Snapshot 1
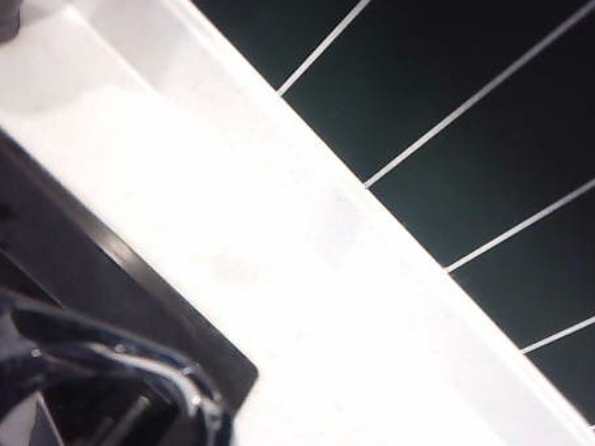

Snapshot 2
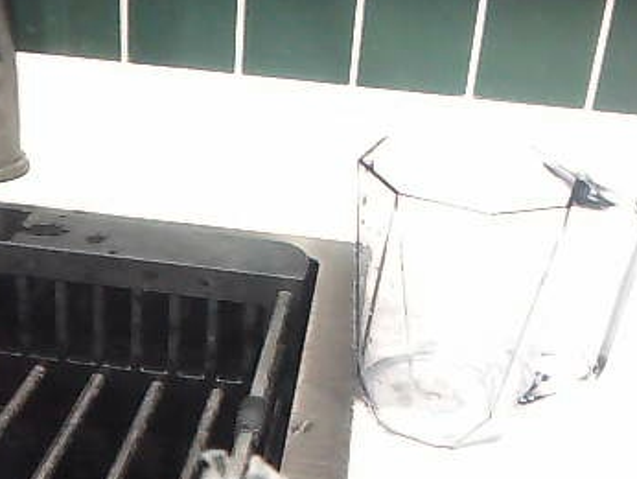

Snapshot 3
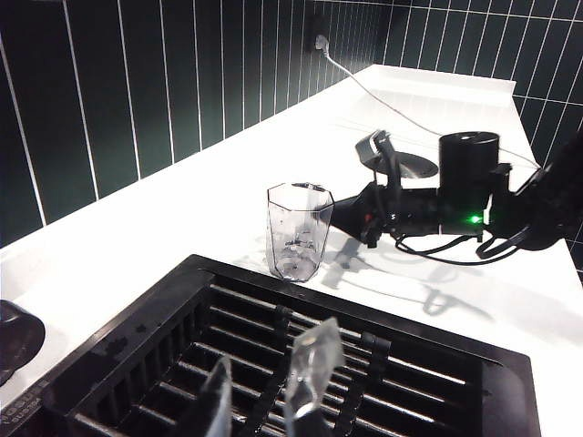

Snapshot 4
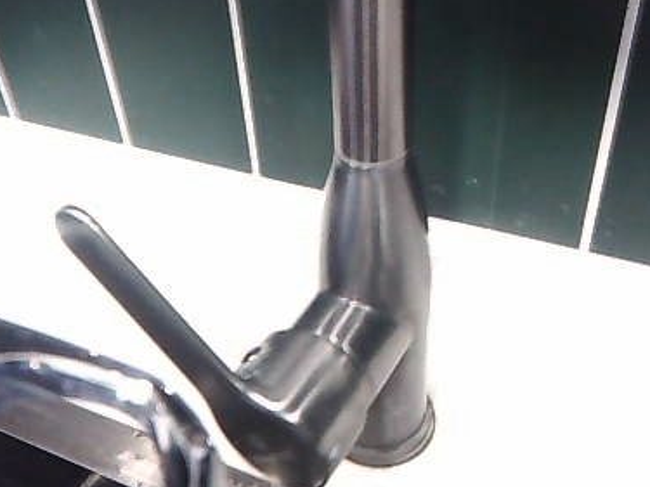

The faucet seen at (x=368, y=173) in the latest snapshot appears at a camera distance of 9.4 in.
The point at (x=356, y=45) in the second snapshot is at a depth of 21.1 in.
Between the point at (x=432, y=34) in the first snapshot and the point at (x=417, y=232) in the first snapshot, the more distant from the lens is the point at (x=417, y=232) in the first snapshot.
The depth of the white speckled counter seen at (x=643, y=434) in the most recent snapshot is 12.9 in.
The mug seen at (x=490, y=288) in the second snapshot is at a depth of 11.6 in.
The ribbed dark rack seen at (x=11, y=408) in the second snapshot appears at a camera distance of 16.6 in.
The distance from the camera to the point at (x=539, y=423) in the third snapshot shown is 13.6 in.
